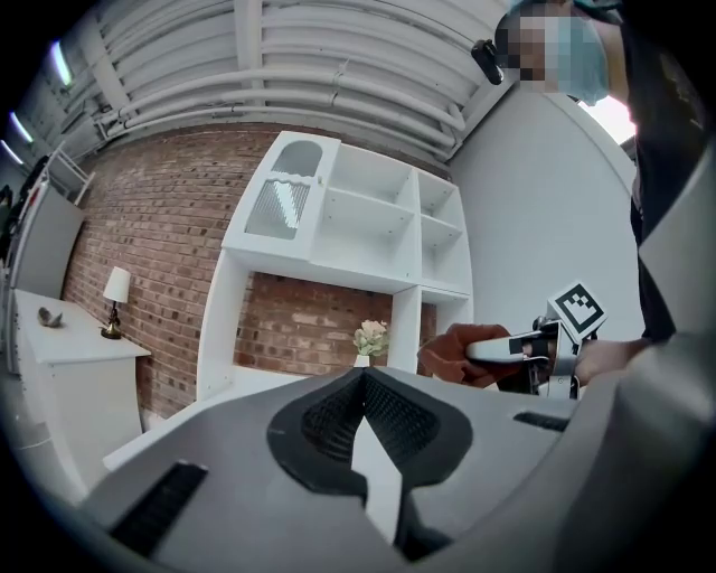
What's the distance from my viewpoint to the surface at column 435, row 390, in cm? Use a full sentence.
The depth of the surface at column 435, row 390 is 7 centimeters.
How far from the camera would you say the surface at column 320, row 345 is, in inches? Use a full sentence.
From the viewpoint of this photo, the surface at column 320, row 345 is 31 inches away.
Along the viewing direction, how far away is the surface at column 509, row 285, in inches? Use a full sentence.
The distance between the lens and the surface at column 509, row 285 is 31 inches.
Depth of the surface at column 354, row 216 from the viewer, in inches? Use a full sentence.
The depth of the surface at column 354, row 216 is 30 inches.
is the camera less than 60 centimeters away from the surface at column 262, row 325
No.
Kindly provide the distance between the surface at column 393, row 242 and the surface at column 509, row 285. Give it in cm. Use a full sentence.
Measured point to point, the surface at column 393, row 242 and the surface at column 509, row 285 are 74 centimeters apart.
